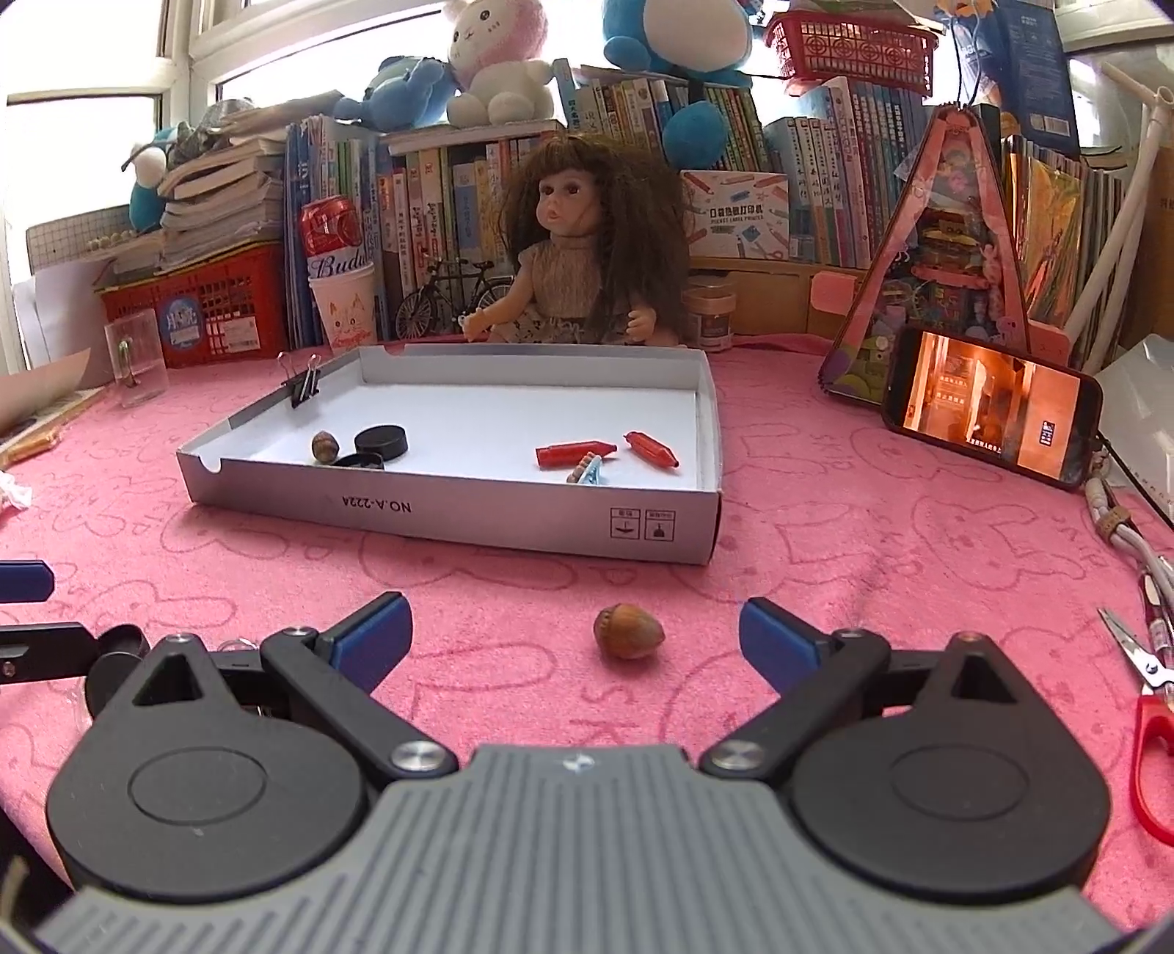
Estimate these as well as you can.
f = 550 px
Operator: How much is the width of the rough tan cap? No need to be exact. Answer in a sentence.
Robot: It's about 0.02 meters across.
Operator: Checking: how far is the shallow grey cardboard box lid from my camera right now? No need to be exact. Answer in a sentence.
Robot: Its depth is about 0.23 meters.
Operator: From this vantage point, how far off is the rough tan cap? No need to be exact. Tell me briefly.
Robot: 0.18 meters or so.
